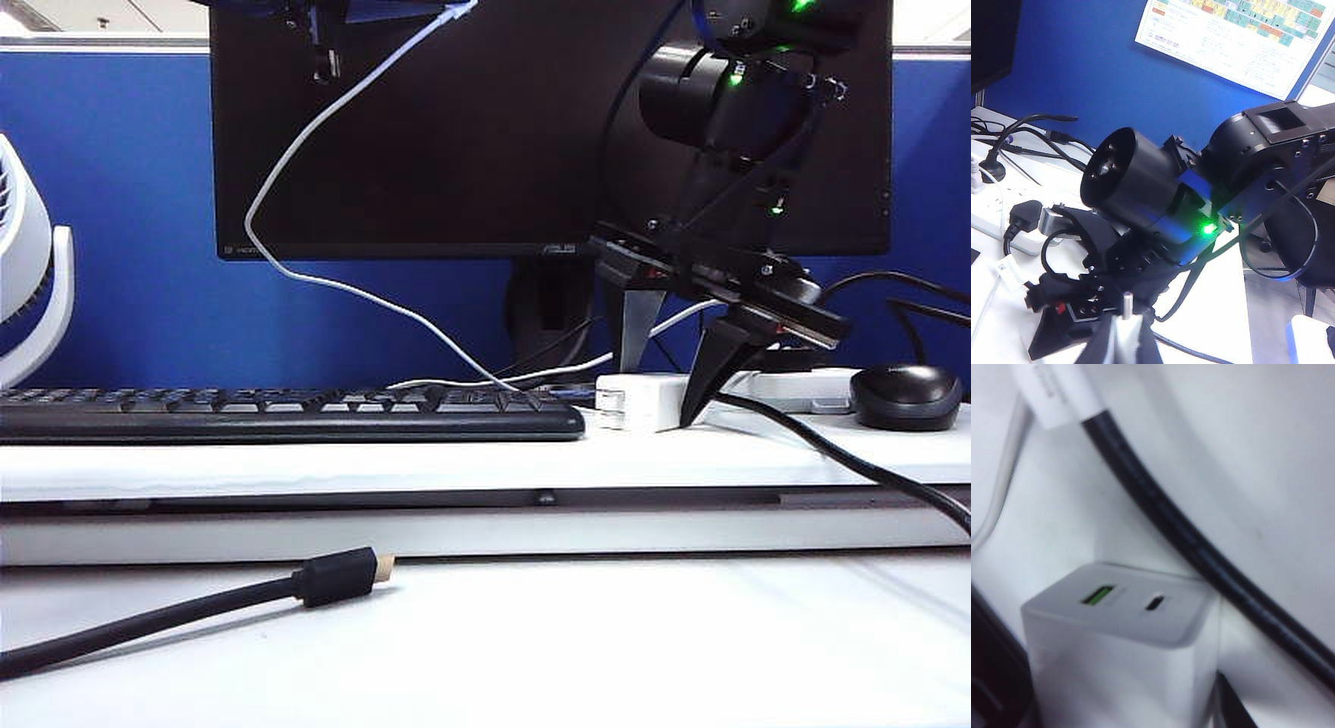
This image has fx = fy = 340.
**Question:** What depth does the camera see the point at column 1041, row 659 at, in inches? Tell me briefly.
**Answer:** Maybe 3.2 inches.

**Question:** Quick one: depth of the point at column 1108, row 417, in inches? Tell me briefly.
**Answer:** Somewhere near 2.8 inches.

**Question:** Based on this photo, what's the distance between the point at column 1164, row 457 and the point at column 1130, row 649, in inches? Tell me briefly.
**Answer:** roughly 1.9 inches

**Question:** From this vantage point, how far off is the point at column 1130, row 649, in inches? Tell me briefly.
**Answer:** The point at column 1130, row 649 sits about 2.7 inches away.

